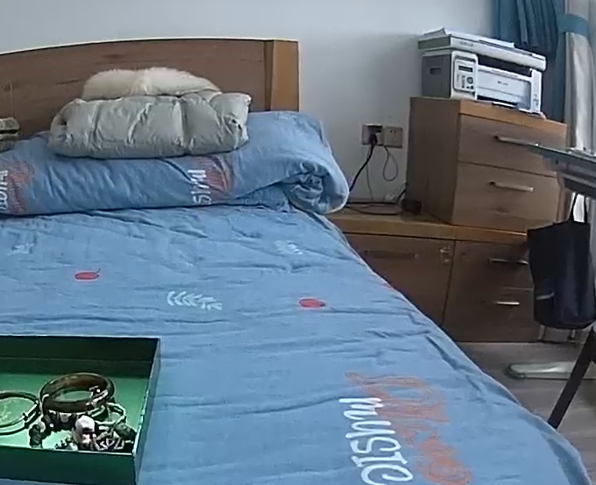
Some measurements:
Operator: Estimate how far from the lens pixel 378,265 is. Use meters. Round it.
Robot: Approximately 1.77 meters.
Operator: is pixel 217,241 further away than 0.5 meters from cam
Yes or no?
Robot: yes
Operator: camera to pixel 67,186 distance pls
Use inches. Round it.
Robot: About 52 inches.
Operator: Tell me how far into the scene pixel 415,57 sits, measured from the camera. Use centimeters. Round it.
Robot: Close to 203 centimeters.
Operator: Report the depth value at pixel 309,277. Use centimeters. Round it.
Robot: 96 centimeters, roughly.
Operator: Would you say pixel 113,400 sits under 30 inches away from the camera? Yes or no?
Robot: yes
